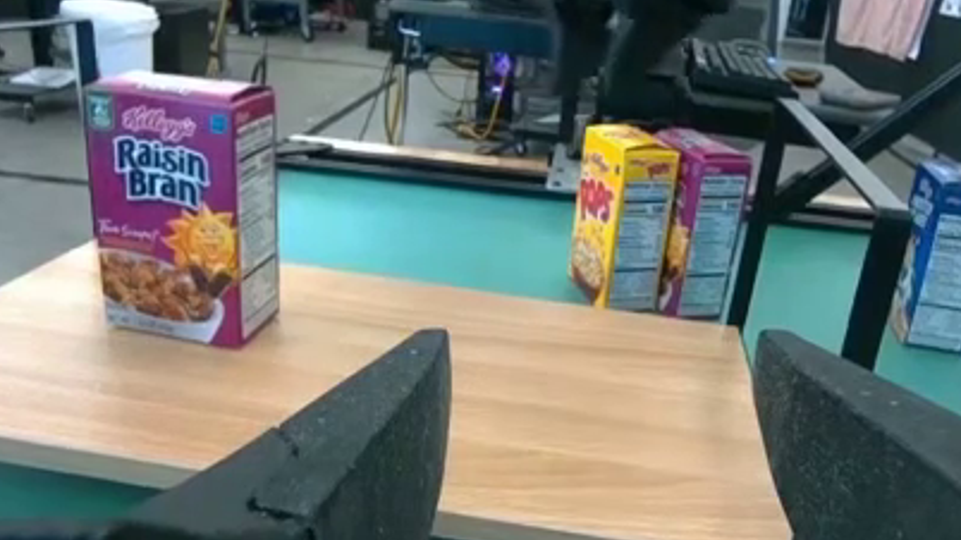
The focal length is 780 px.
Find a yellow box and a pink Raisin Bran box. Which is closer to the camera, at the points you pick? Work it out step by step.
Yellow box: at (627, 161), depth ≈ 49.5 cm
Pink Raisin Bran box: at (180, 127), depth ≈ 33.6 cm
Comparison: 33.6 < 49.5
Closer: pink Raisin Bran box
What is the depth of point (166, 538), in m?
0.040
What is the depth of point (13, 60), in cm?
353.5
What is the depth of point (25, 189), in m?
2.485
